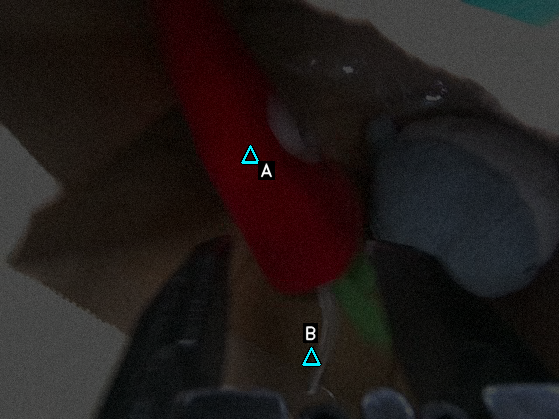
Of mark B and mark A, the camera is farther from mark B.
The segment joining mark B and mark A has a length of 3.2 in.
